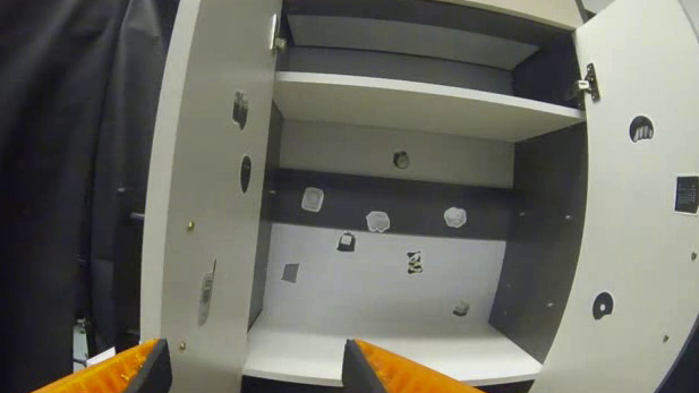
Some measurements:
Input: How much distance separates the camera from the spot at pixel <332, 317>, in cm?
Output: 68.1 centimetres
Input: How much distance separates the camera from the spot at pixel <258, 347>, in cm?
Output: 48.9 centimetres
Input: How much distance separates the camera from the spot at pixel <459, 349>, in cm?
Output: 55.7 centimetres
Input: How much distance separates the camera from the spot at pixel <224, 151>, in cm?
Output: 25.7 centimetres
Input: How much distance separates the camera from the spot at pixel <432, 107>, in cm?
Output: 51.3 centimetres
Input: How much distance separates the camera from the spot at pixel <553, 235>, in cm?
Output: 52.8 centimetres
